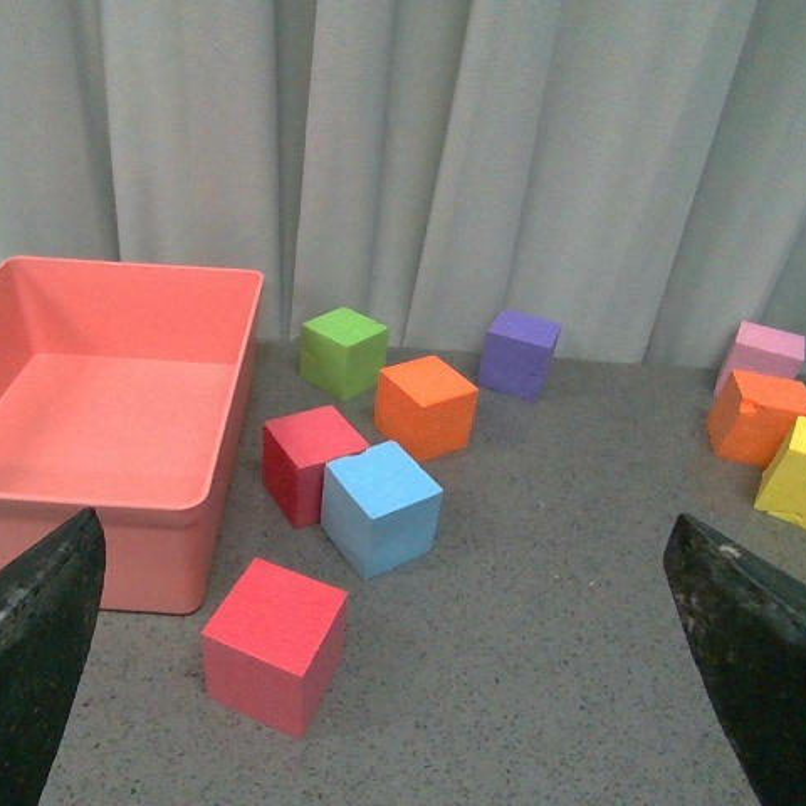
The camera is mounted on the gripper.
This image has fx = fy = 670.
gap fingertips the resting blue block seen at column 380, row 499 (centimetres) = 33
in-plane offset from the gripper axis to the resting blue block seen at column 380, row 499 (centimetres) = 3 to the right, 20 down
